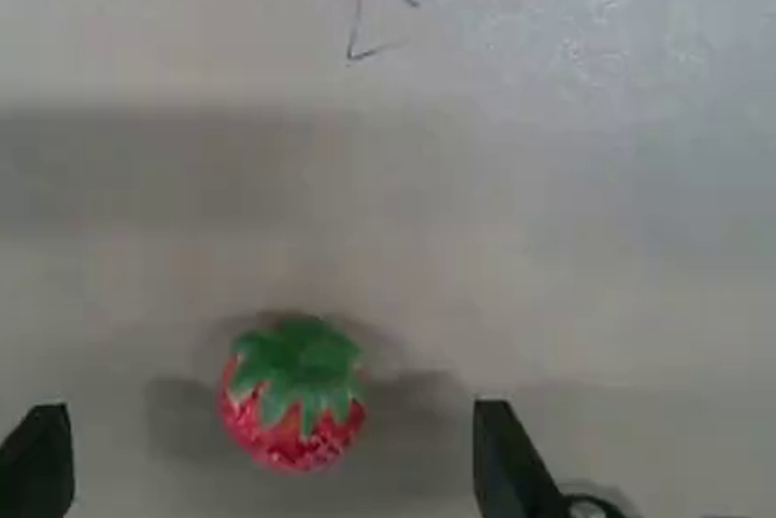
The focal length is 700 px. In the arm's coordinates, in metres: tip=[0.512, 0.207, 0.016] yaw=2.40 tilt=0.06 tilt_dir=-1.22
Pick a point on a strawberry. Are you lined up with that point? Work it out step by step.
Strawberry: pixel (291, 392)
Where the gripper would land: (278, 408)
Error right in the picture ≈ 0.003 m
Error up in the picture ≈ 0.007 m
Picture right, in the arm's axes = (cos(yaw), sin(yaw)) = (cos(2.40), sin(2.40)) = (-0.737, 0.675)
Picture up, in the arm's axes = (-sin(yaw), cos(yaw)) = (-0.675, -0.737)
Move = error right × picture right + error up × picture up = 0.003 × (-0.737, 0.675) + 0.007 × (-0.675, -0.737) = (-0.007, -0.003) m
Target = tip + move = (0.512, 0.207) + (-0.007, -0.003) = (0.505, 0.204) m
Distance to move = √((-0.007)² + (-0.003)²) = 0.008 m
Lined up (within 0.02 m)? 0.008 < 0.02, so yes
